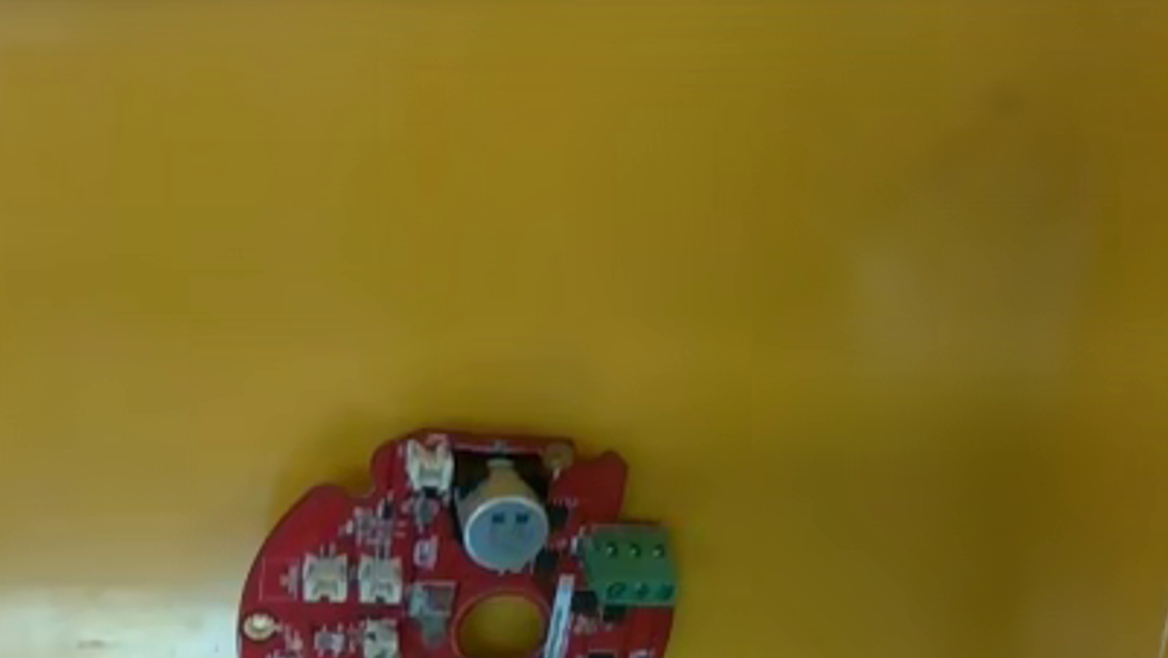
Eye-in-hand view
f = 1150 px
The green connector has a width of 1.8 cm.
